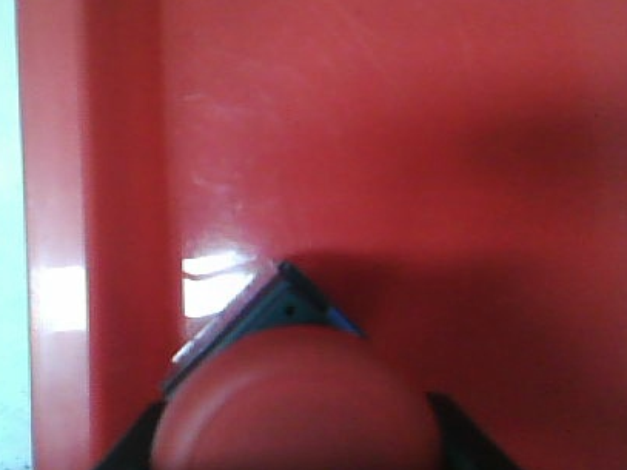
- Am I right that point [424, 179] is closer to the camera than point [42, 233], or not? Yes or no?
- no
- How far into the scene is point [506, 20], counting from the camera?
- 18.2 centimeters
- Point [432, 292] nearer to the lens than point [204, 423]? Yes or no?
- no
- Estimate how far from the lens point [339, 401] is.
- 8.7 centimeters
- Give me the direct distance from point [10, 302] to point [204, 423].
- 11.3 centimeters
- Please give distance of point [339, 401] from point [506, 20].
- 12.5 centimeters
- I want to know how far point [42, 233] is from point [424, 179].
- 8.8 centimeters
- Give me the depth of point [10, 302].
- 18.1 centimeters
